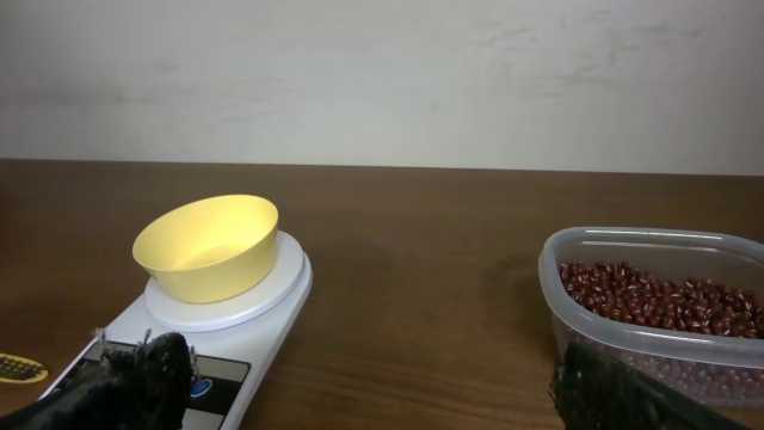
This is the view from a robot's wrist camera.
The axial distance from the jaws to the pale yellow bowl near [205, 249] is 25.9 cm.
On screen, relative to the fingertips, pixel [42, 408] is lower.
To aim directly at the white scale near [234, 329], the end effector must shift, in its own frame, down.
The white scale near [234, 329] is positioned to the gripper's left.
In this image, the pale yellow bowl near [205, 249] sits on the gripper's left.
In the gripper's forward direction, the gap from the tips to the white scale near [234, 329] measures 17.3 cm.
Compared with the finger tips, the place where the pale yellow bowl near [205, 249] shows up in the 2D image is higher.
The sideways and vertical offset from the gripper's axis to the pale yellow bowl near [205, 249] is 17.2 cm to the left and 11.8 cm down.
